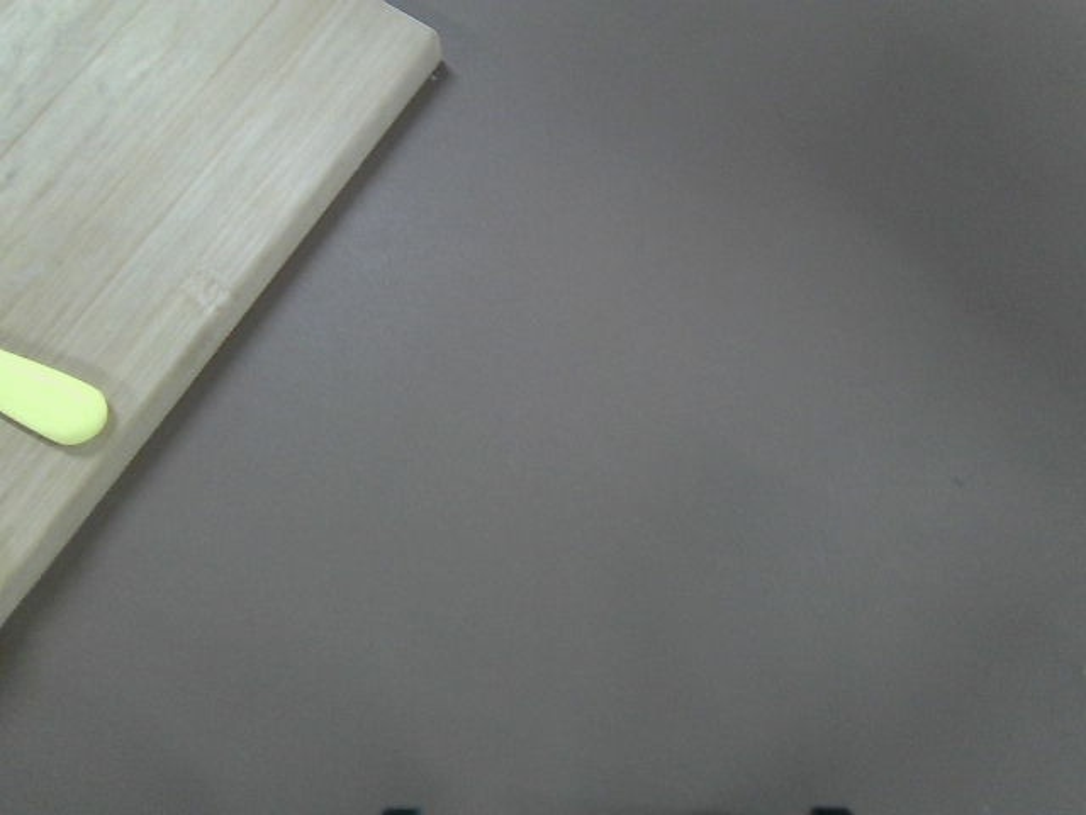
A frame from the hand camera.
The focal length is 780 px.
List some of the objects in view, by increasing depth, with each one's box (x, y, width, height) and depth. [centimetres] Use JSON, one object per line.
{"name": "yellow-green handled utensil", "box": [0, 350, 109, 95], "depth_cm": 26.9}
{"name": "wooden cutting board", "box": [0, 0, 439, 621], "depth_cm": 30.3}

